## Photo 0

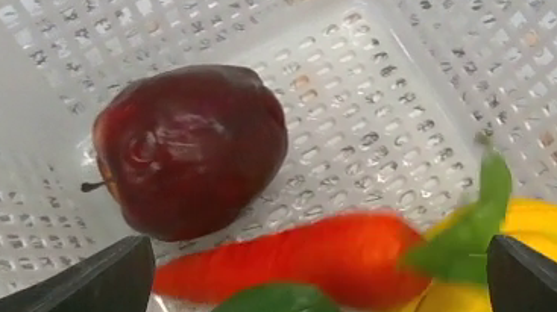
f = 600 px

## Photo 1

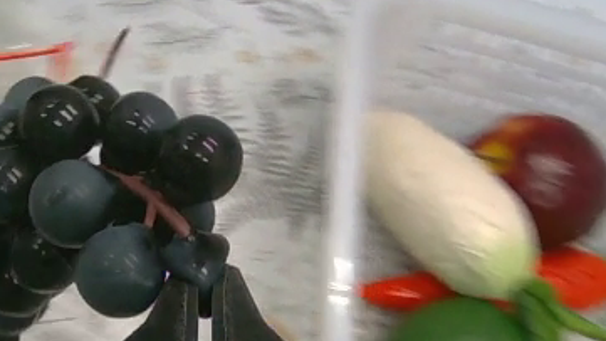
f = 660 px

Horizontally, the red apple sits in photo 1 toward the right.
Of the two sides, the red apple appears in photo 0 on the left.
